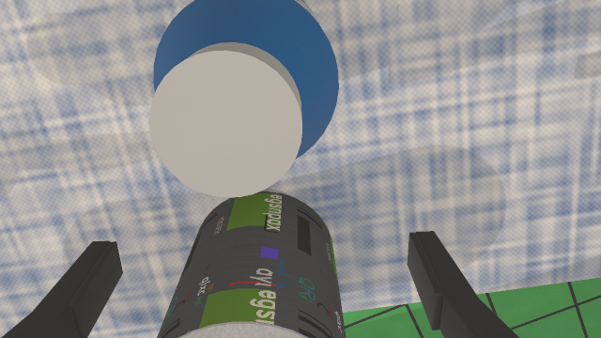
Say which is nearer to the lens: the can at (258, 274) or the spot at pixel (180, 183).
Between the can at (258, 274) and the spot at pixel (180, 183), the lens is nearest to the can at (258, 274).
Note to self: check how much farther the spot at pixel (70, 175) is from the camera than the bottle at (240, 93).
How much farther the spot at pixel (70, 175) is than the bottle at (240, 93) from the camera: 6.0 inches.
Let me know the depth of the spot at pixel (492, 133).
In camera coordinates, the spot at pixel (492, 133) has a depth of 9.4 inches.
